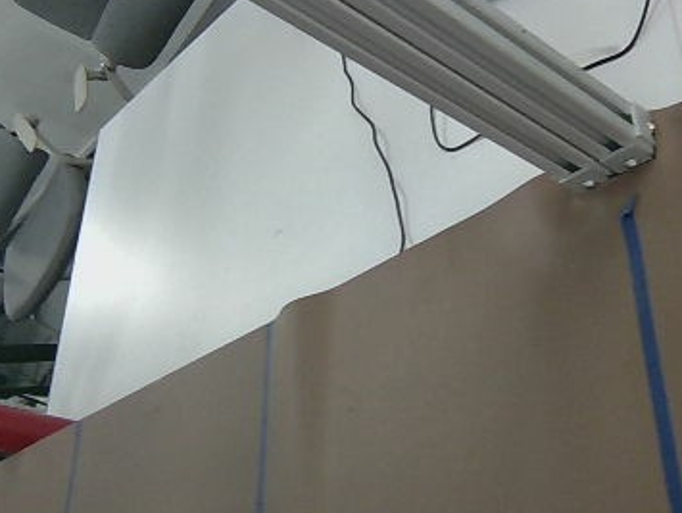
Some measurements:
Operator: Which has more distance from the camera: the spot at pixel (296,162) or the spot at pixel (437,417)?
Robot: The spot at pixel (296,162)
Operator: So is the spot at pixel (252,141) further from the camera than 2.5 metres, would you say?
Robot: No
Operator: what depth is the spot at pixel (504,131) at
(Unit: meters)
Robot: 0.519 metres
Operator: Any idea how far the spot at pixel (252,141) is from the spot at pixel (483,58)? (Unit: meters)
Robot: 0.796 metres
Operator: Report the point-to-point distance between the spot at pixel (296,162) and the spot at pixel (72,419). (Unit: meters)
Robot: 0.589 metres
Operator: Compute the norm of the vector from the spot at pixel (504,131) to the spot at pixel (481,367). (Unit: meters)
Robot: 0.175 metres
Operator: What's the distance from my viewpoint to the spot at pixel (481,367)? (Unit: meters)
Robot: 0.607 metres
